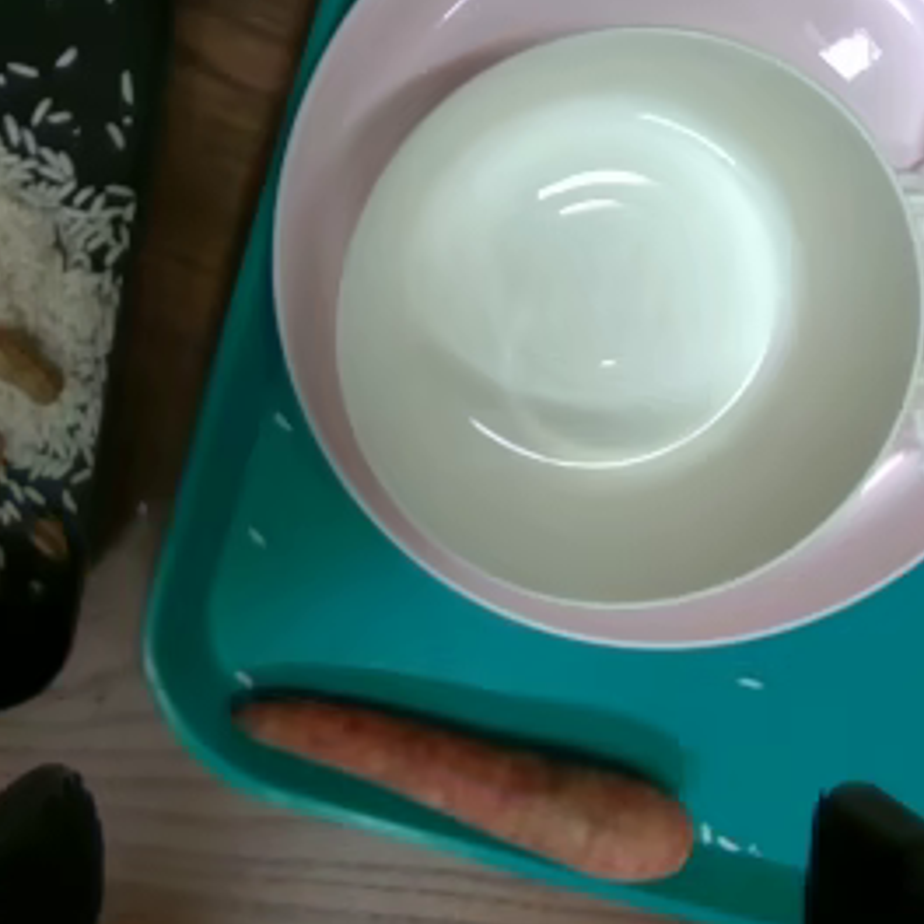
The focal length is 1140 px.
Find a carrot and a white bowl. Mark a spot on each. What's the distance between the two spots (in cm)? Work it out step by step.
Carrot: at (568, 810), depth: about 29.3 cm
White bowl: at (631, 288), depth: about 27.3 cm
Offset in the image plane: about 13.2 cm
Depth offset = 29.3 - 27.3 = 2.0 cm
Total distance = sqrt(offset in the image plane^2 + depth offset^2) = sqrt(13.2^2 + 2.0^2) = 13.4 cm
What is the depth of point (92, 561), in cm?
29.3
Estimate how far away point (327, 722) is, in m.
0.298
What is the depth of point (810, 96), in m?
0.226
